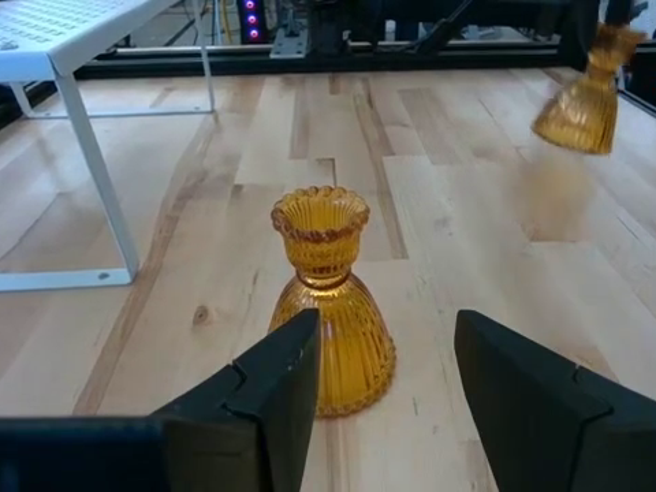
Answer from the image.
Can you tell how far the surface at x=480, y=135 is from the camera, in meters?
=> That's 0.455 meters.
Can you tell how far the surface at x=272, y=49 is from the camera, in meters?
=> That's 0.666 meters.
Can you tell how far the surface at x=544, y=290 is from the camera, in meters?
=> That's 0.264 meters.
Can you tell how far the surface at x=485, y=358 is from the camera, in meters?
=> That's 0.086 meters.
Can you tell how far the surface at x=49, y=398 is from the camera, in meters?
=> That's 0.216 meters.
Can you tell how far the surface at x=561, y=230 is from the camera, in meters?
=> That's 0.315 meters.
